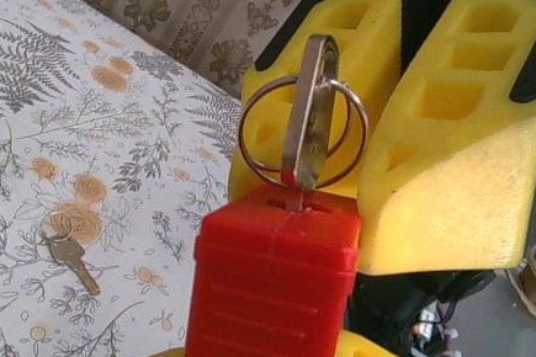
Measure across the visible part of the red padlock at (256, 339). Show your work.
Actual size ≈ 2.0 cm
Opposite edges: (187, 331), (335, 349)
Size in the image = √((335 − 187)² + (349 − 331)²) = 149 px
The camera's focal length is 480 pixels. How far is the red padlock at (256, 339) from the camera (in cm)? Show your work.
Distance = focal length × actual size ÷ size in the image = 480 × 2.0 ÷ 149 = 6.4 cm
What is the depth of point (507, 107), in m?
0.078
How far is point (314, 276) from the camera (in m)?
0.060
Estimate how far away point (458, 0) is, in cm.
9.9
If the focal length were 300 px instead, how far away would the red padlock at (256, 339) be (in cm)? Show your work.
Distance = focal length × actual size ÷ size in the image = 300 × 2.0 ÷ 149 = 4.0 cm
